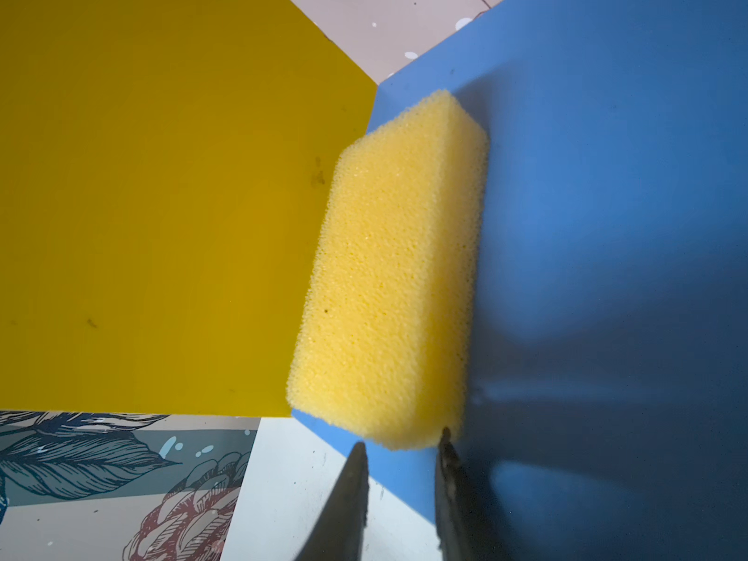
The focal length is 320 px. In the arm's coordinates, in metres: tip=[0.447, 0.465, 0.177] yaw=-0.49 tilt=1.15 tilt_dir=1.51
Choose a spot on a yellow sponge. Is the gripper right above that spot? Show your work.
Yellow sponge: pixel (382, 340)
Spot straight below the gripper: (397, 456)
Offset right in the image: about 0.006 m, after correcting for the viewing angle (in raw pixels, the point is left of the landing spot)
Offset up in the image: about 0.029 m
Image right, in the arm's axes = (cos(yaw), sin(yaw)) = (cos(-0.49), sin(-0.49)) = (0.882, -0.471)
Image up, in the arm's axes = (-sin(yaw), cos(yaw)) = (0.471, 0.882)
Move = offset right * image right + offset up * image up = 0.006 * (0.882, -0.471) + 0.029 * (0.471, 0.882) = (0.019, 0.023) m
Goal = tip + move = (0.447, 0.465) + (0.019, 0.023) = (0.466, 0.488) m
Length of the move = sqrt(0.019^2 + 0.023^2) = 0.030 m
Lined up (within 0.02 m)? 0.030 >= 0.02, so no
